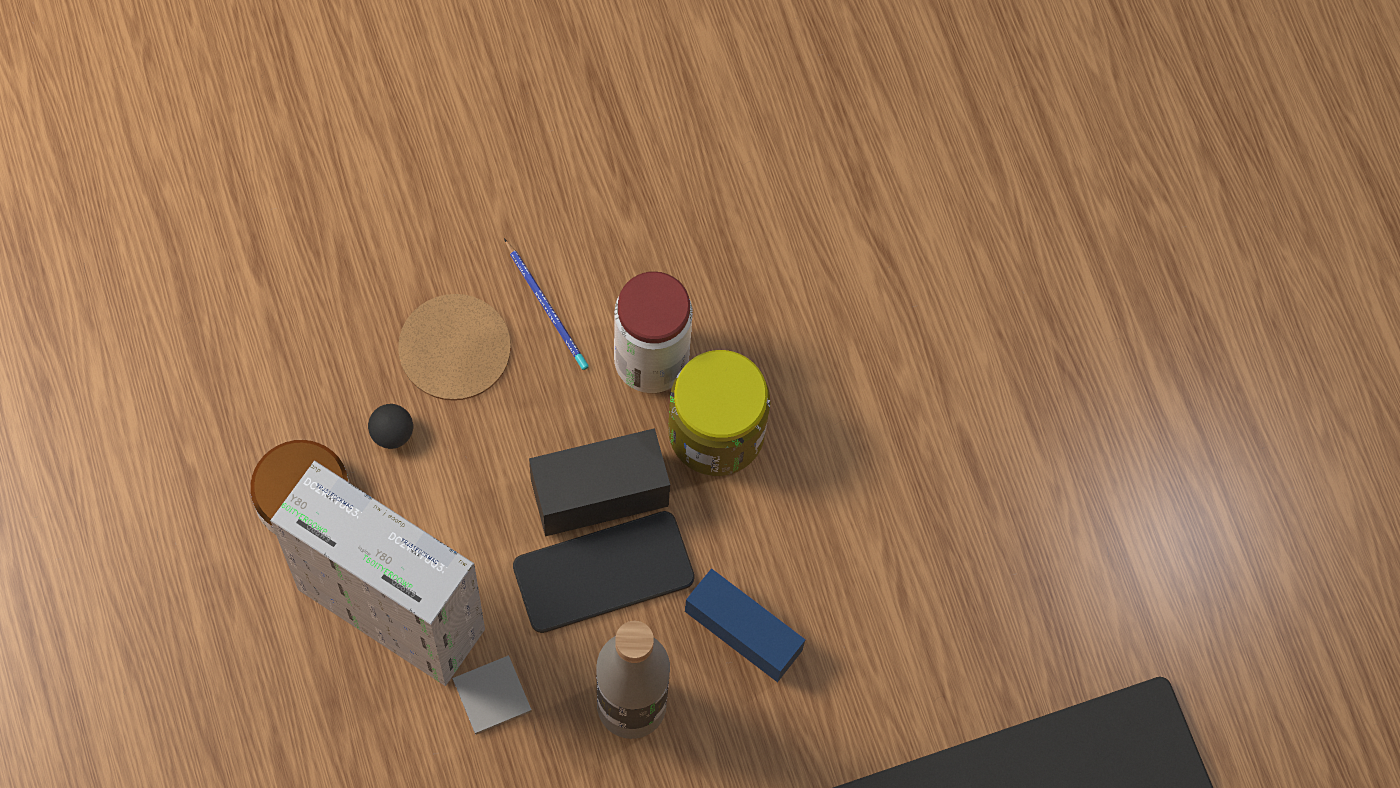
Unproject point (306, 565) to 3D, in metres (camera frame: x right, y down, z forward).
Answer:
(-0.325, 0.142, 2.292)

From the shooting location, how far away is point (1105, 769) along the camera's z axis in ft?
7.80

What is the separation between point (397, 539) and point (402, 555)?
1.4 cm

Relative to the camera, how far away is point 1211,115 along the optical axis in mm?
2596

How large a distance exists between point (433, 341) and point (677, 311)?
0.26 m

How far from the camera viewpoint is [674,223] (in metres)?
2.54

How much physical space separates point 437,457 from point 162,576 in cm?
26.0

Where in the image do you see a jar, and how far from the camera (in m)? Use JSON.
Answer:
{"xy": [652, 331], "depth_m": 2.358}

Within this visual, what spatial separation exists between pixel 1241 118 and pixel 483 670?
876 mm

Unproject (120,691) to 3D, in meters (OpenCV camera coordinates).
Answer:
(-0.497, 0.255, 2.384)

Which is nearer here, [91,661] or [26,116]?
[91,661]

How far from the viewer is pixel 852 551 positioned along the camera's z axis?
2.45m

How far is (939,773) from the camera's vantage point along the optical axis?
237.2cm

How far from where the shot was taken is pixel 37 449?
8.046 feet

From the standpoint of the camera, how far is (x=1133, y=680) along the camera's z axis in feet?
7.93

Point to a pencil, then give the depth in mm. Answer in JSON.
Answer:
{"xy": [547, 307], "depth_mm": 2505}

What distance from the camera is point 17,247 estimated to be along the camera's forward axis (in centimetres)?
251.4
